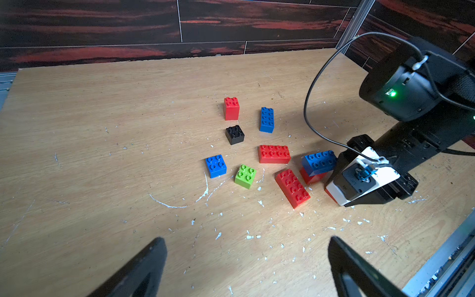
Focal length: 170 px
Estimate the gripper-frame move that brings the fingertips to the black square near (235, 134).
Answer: 0.015 m left, then 0.046 m down, then 0.270 m forward.
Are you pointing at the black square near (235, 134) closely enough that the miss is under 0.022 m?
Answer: No.
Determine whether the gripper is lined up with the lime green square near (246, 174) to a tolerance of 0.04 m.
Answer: No.
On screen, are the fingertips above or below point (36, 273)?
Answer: Above.
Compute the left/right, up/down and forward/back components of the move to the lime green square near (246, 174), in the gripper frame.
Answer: 0.008 m right, then 0.090 m down, then 0.193 m forward.
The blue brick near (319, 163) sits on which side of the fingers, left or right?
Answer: Right.
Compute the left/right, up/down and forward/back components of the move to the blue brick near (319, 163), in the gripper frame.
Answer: 0.139 m right, then 0.069 m down, then 0.196 m forward.
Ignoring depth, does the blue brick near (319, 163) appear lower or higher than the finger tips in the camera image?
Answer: Higher.
